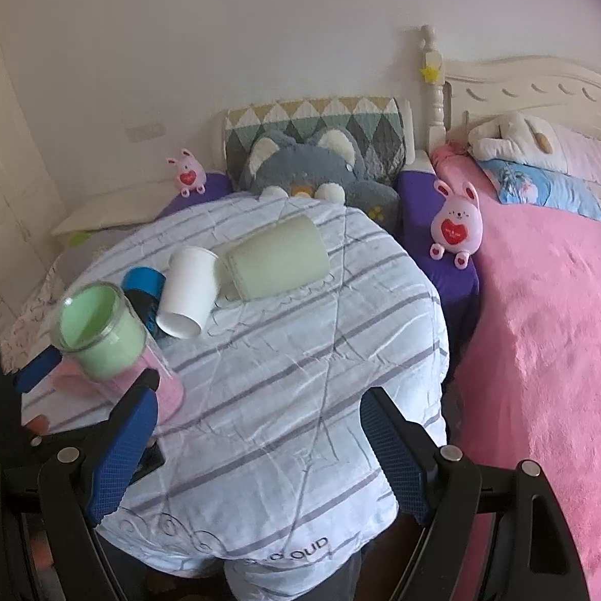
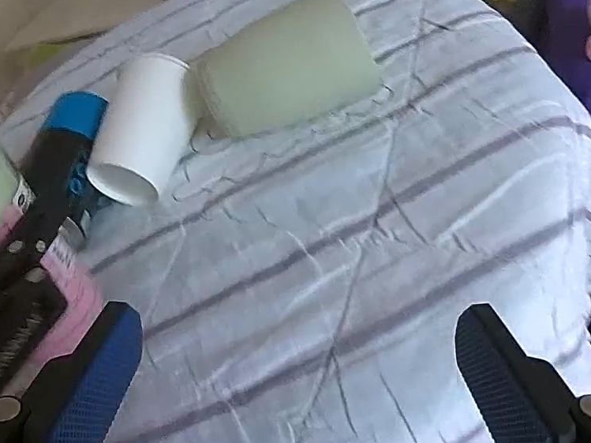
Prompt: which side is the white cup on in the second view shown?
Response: Left.

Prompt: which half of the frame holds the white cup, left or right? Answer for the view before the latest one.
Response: Left.

